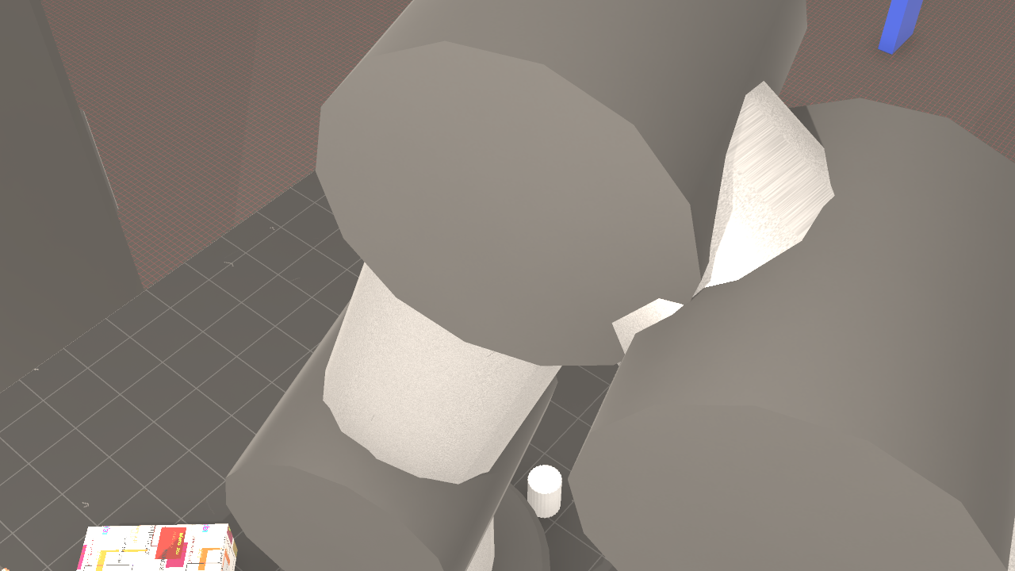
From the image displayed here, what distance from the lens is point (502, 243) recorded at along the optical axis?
278 millimetres

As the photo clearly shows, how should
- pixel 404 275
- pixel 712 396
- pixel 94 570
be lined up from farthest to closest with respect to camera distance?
pixel 94 570, pixel 404 275, pixel 712 396

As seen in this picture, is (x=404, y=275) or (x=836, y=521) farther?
(x=404, y=275)

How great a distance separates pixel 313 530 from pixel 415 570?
45 mm

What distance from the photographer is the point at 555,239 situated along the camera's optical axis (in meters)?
0.27

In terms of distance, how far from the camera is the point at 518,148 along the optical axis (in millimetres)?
253

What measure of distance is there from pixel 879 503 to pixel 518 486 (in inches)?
15.69

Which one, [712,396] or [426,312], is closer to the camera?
[712,396]

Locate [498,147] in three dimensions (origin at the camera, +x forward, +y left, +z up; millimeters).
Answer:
(256, 2, 32)

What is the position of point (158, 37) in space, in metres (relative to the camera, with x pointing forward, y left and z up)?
(2.358, 0.734, 0.522)

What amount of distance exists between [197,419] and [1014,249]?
0.49m

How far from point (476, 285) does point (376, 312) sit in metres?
0.08

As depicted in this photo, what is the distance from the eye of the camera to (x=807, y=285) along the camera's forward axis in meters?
0.25

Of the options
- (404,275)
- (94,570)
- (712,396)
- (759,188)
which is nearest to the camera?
(712,396)

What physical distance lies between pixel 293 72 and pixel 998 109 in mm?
1398

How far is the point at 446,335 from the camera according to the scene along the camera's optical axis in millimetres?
343

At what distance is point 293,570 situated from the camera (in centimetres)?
47.7

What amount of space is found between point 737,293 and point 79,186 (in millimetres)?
1111

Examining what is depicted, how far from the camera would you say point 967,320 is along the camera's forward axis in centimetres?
25.3

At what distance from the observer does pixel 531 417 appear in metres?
0.47

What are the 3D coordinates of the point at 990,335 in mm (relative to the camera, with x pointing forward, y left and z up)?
(254, -109, -11)

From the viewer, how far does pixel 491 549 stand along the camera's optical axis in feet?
1.75
